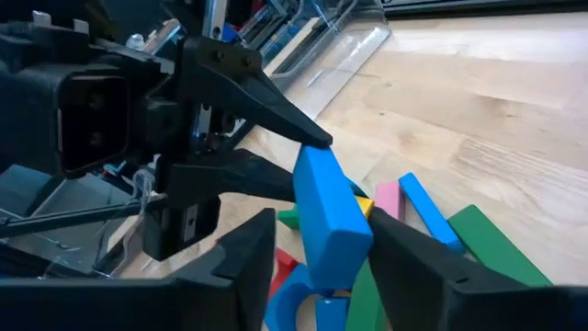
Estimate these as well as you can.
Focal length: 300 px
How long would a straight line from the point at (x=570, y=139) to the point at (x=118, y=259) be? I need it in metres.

0.694 m

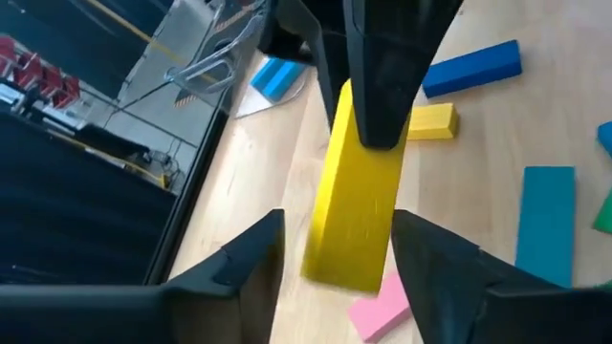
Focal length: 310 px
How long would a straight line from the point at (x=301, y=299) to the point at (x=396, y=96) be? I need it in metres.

0.196 m

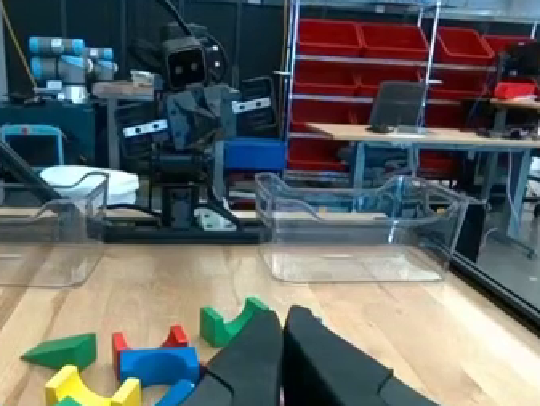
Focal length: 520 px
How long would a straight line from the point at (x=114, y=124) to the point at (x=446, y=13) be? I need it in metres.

3.116 m

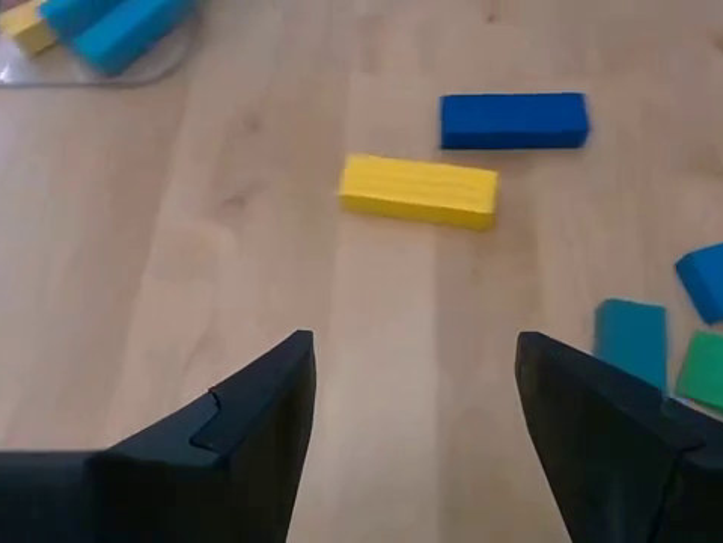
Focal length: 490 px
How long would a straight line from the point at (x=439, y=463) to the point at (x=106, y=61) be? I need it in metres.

0.285 m

